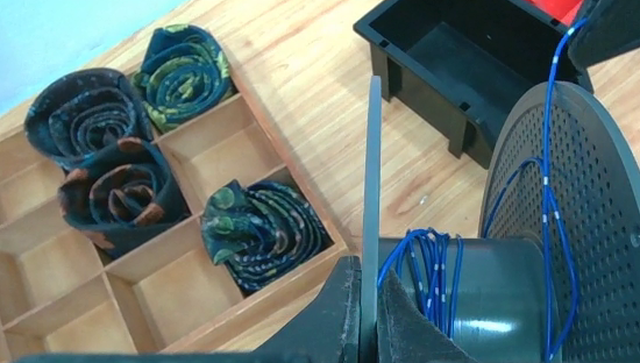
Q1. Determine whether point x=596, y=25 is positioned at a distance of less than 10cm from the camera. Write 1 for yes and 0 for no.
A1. 0

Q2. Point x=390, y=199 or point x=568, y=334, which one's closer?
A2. point x=568, y=334

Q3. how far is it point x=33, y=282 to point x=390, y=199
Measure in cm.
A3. 32.4

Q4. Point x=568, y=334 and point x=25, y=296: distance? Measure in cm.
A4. 45.8

